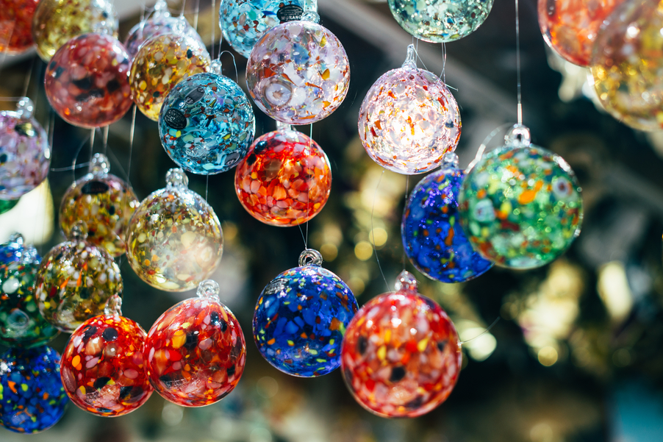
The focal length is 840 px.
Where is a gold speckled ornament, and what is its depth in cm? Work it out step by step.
Position in the image: (174, 237)
Opposite edges: (173, 290), (177, 168)
Apparent size = sqrt((177 - 173)**2 + (290 - 168)**2) = 122 px
Physical size ~ 10.0 cm
Depth = focal length * physical size / apparent size = 840 * 10.0 / 122 = 68.9 cm
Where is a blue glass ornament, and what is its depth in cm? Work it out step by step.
Position in the image: (440, 227)
Opposite edges: (431, 173), (448, 282)
Apparent size = sqrt((448 - 431)**2 + (282 - 173)**2) = 110 px
Physical size ~ 8.0 cm
Depth = focal length * physical size / apparent size = 840 * 8.0 / 110 = 61.1 cm
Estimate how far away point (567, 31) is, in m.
0.565
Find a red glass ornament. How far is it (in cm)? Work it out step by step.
Position in the image: (400, 353)
Opposite edges: (396, 416), (406, 272)
Apparent size = sqrt((406 - 396)**2 + (416 - 272)**2) = 144 px
Physical size ~ 9.3 cm
Depth = focal length * physical size / apparent size = 840 * 9.3 / 144 = 54.3 cm
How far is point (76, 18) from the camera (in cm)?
85.6
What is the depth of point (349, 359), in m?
0.544
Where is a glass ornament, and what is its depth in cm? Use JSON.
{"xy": [655, 59], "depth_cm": 49.7}
